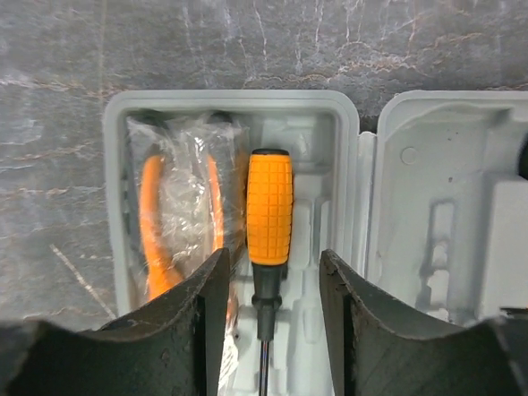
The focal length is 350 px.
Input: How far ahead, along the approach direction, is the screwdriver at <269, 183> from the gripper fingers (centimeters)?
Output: about 3.5 centimetres
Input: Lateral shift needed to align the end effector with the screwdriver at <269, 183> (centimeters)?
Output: left: 0.2 centimetres
